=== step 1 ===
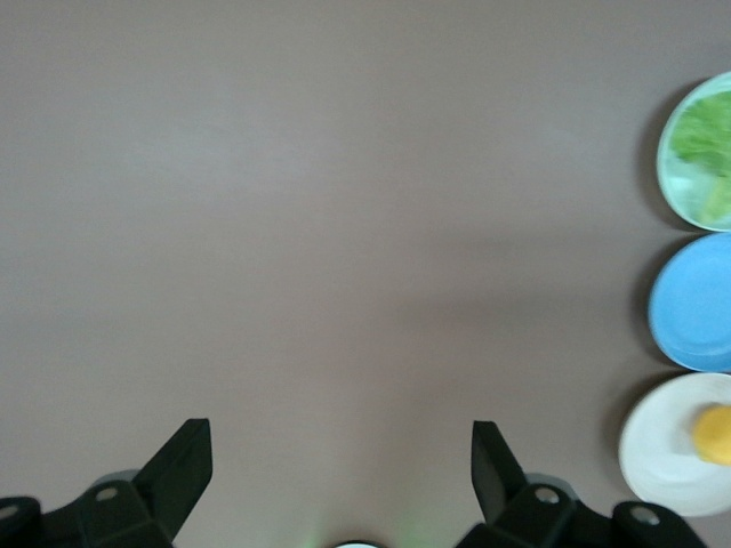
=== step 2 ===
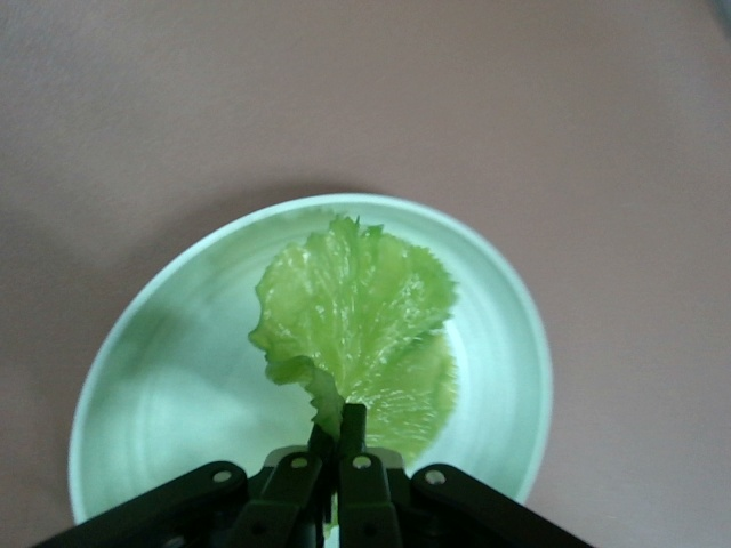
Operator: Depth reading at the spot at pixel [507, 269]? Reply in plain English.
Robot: I'd estimate 191 millimeters.
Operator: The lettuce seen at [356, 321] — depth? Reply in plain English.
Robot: The camera is 169 millimeters from the lettuce seen at [356, 321].
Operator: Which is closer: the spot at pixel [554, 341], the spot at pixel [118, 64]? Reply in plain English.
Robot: The spot at pixel [118, 64], I think.
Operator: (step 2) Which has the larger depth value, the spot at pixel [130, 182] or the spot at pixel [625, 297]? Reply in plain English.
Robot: That would be the spot at pixel [625, 297].
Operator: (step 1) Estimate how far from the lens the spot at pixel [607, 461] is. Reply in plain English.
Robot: It's about 669 millimeters away.
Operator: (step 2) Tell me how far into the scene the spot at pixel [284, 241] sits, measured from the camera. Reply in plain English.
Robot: The depth is 172 millimeters.
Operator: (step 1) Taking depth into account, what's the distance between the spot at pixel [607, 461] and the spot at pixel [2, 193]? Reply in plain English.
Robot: Approximately 935 millimeters.
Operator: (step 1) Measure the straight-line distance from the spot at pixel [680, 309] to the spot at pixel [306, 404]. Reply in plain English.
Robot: My estimate is 543 millimeters.
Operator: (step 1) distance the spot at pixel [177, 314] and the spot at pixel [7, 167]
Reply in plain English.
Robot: It comes to 285 millimeters.
